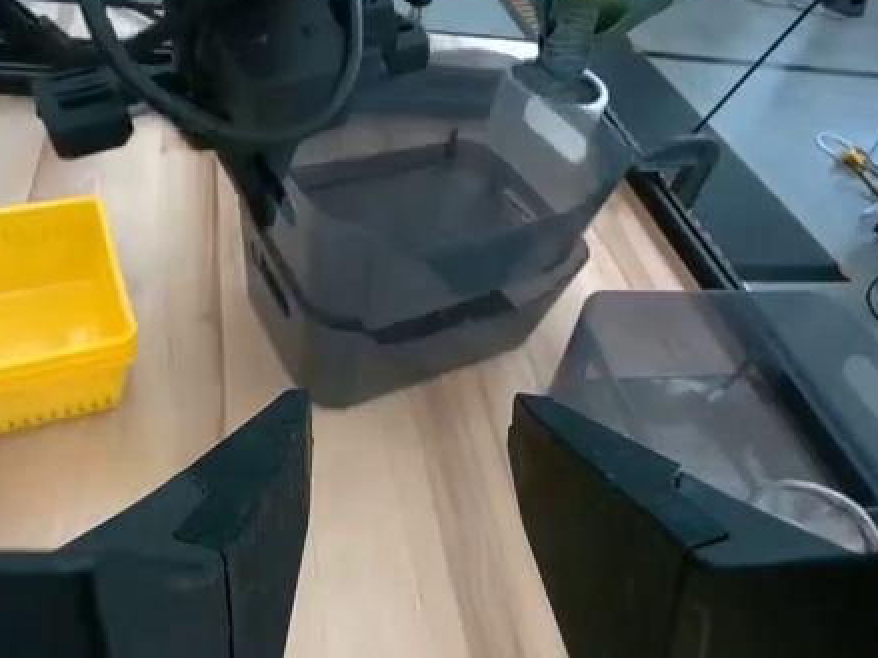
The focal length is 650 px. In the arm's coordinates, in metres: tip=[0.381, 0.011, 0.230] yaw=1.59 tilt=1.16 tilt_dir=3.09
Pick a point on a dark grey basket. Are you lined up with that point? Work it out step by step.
Dark grey basket: at (435, 191)
Spot straight below the gripper: below the picture
Error right in the picture ≈ 0.070 m
Error up in the picture ≈ 0.323 m
Picture right, in the arm's axes = (cos(yaw), sin(yaw)) = (cos(1.59), sin(1.59)) = (-0.019, 1.000)
Picture up, in the arm's axes = (-sin(yaw), cos(yaw)) = (-1.000, -0.019)
Move = error right × picture right + error up × picture up = 0.070 × (-0.019, 1.000) + 0.323 × (-1.000, -0.019) = (-0.324, 0.064) m
Target = tip + move = (0.381, 0.011) + (-0.324, 0.064) = (0.057, 0.075) m
Distance to move = √((-0.324)² + 0.064²) = 0.330 m
Lined up (within 0.02 m)? 0.330 ≥ 0.02, so no
